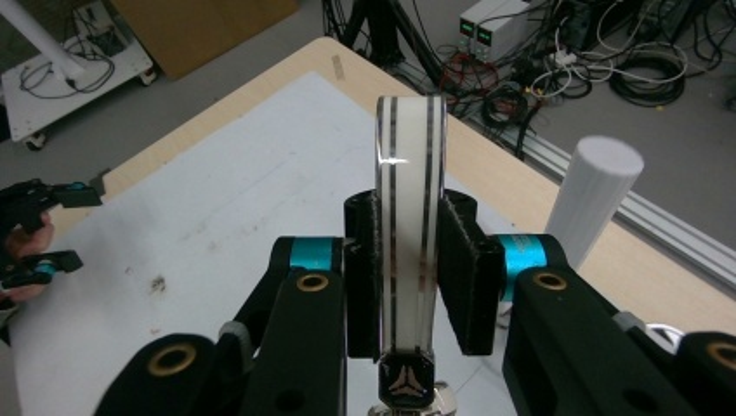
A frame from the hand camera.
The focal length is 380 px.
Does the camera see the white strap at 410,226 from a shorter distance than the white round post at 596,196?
Yes.

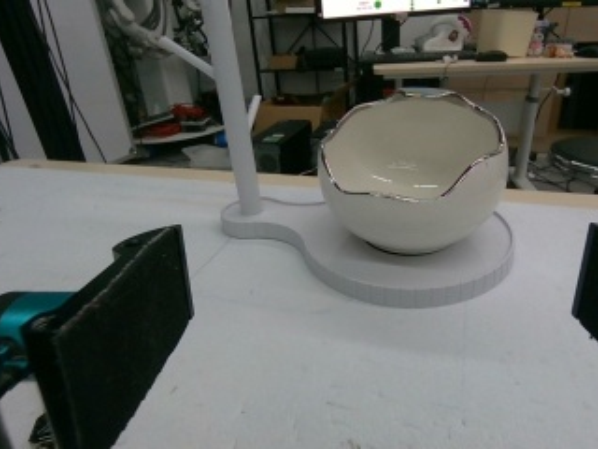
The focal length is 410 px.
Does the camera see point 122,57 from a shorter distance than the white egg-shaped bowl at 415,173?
No.

